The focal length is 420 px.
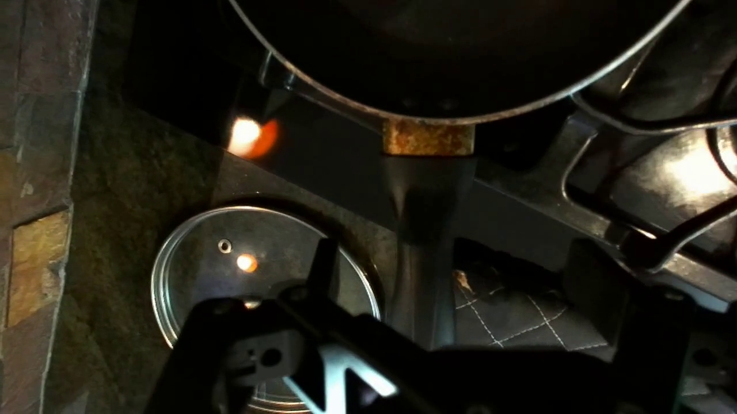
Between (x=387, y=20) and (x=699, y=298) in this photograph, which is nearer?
(x=387, y=20)

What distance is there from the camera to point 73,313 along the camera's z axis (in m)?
0.40

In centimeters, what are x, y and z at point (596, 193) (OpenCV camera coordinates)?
(14.2, -1.0, 26.8)

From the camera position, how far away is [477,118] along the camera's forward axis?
0.563 feet

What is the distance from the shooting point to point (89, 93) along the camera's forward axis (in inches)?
12.28

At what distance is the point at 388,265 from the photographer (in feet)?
1.04

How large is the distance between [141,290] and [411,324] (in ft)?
0.92

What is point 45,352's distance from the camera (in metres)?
0.41

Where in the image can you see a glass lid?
(195, 259)

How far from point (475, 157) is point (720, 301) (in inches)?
7.64

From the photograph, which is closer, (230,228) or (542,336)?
(542,336)

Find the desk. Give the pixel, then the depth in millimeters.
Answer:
(121, 276), 370 millimeters

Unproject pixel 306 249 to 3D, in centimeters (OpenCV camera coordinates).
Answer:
(-5.0, 3.1, 32.2)

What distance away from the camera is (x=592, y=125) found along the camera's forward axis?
0.23 m

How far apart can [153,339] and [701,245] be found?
435 mm

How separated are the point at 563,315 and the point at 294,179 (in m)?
0.20

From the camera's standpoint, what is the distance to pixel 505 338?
27.7 cm

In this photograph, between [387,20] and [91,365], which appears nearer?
[387,20]

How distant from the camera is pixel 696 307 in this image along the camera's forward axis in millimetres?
113
